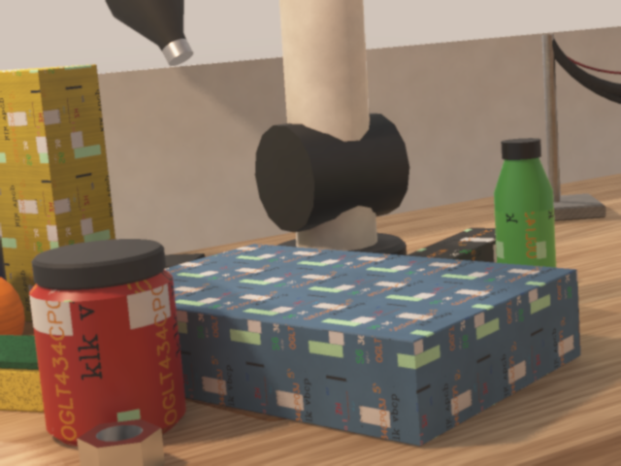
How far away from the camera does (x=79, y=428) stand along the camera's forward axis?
645 mm

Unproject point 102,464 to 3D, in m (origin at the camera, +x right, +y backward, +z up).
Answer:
(-0.107, -0.593, -0.119)

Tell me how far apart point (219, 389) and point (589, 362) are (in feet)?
0.778

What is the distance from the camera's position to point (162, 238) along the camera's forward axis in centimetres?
141.9

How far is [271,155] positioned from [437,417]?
0.414m

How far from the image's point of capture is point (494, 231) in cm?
101.0

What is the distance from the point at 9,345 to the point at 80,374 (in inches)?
5.55

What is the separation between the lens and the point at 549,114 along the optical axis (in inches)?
49.51

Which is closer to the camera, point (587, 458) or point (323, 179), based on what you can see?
point (587, 458)

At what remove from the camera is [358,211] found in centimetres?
97.9

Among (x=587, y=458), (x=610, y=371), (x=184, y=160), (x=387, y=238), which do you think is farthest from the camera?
(x=184, y=160)

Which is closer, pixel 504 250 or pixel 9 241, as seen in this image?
pixel 504 250

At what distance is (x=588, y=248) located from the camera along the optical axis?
1.090 meters

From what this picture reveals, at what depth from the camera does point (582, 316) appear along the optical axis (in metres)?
0.850

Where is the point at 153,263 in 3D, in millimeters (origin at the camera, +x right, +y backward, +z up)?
(-89, -651, -17)

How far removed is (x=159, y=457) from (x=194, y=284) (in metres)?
0.188

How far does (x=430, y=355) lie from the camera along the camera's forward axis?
61.2 centimetres
